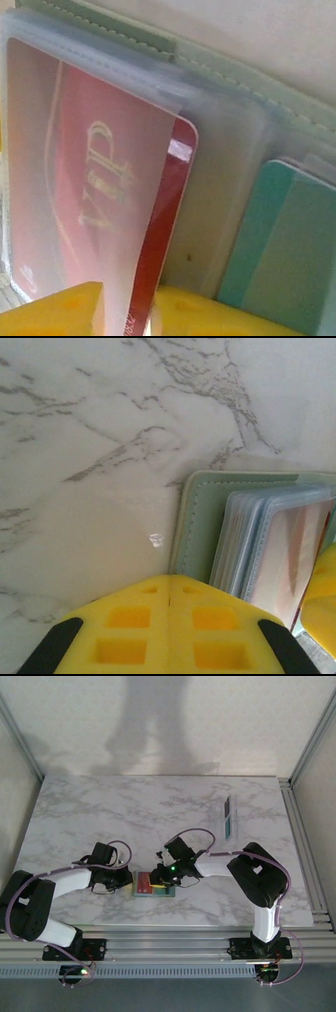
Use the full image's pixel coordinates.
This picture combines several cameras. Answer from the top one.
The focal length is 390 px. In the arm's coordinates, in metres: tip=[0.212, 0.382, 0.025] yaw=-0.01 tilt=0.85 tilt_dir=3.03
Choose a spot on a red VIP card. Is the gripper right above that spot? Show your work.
Red VIP card: at (96, 178)
Where the gripper would land: (128, 303)
Error right in the image ≈ -0.009 m
Error up in the image ≈ 0.029 m
Image right, in the arm's axes = (cos(yaw), sin(yaw)) = (cos(-0.01), sin(-0.01)) = (1.000, -0.010)
Image up, in the arm's axes = (-sin(yaw), cos(yaw)) = (0.010, 1.000)
Move = error right × image right + error up × image up = -0.009 × (1.000, -0.010) + 0.029 × (0.010, 1.000) = (-0.009, 0.029) m
New position = tip + move = (0.212, 0.382) + (-0.009, 0.029) = (0.203, 0.411) m
Length of the move = √((-0.009)² + 0.029²) = 0.030 m
Lined up (within 0.02 m)? 0.030 ≥ 0.02, so no
